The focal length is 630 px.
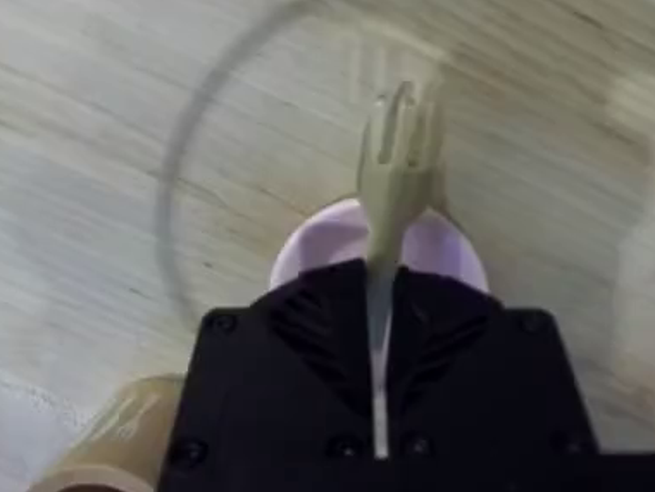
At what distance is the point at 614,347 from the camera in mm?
230

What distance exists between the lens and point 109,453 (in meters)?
0.211

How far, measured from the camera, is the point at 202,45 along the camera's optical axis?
223mm

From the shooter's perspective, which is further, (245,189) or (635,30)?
(245,189)

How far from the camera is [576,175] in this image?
21.6 centimetres

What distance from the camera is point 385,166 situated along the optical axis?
0.190m

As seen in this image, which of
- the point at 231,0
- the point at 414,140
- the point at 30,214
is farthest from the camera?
the point at 30,214

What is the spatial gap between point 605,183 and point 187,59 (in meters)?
0.154

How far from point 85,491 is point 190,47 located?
0.163m

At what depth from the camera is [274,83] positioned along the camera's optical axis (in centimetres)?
22.3

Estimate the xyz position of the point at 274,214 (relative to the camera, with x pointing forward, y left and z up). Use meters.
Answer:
(0.235, 0.019, 0.012)

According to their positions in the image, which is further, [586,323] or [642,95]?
[586,323]

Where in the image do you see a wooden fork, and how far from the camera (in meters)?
(393, 163), 0.189 meters

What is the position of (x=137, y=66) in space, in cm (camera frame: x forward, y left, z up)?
(22.8, 6.7, 6.4)

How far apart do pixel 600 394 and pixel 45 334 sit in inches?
8.63

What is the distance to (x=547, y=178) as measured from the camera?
21.8cm

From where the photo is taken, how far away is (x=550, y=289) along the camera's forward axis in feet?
0.748

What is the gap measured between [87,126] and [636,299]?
0.693 feet
